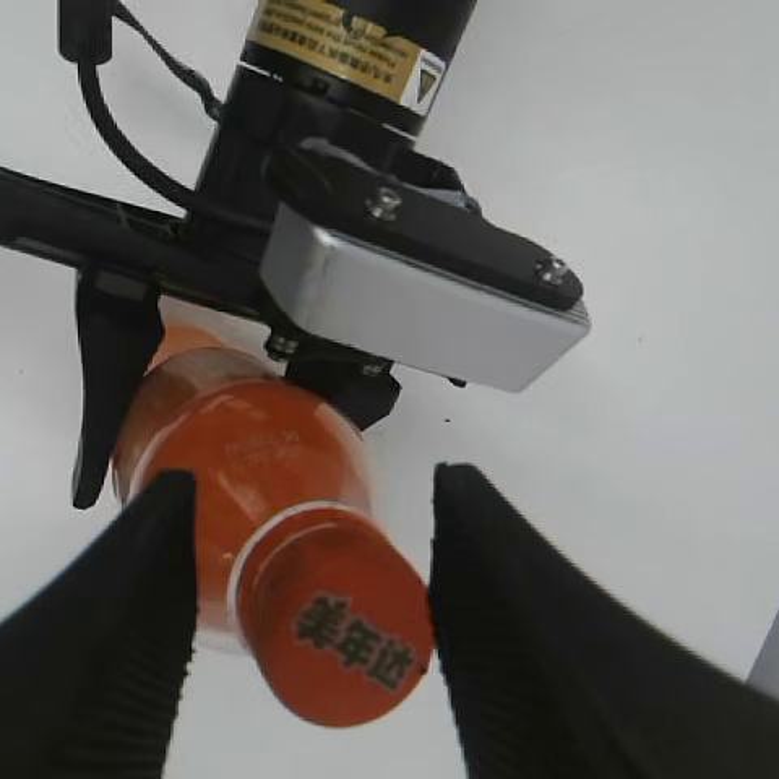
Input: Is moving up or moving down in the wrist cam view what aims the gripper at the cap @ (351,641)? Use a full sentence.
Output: As shown by the wrist cam, the gripper reaches the cap @ (351,641) in aim by moving down.
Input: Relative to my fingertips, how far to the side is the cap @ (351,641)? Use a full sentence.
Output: The side-to-side move that centers the gripper on the cap @ (351,641) is 0.2 inches right.
